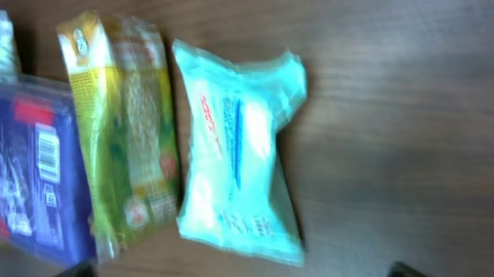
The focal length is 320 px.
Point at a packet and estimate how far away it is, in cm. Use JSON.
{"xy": [111, 46], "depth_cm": 17.8}
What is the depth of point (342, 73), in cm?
17.7
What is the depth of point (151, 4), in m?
0.219
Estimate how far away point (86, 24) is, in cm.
17.7
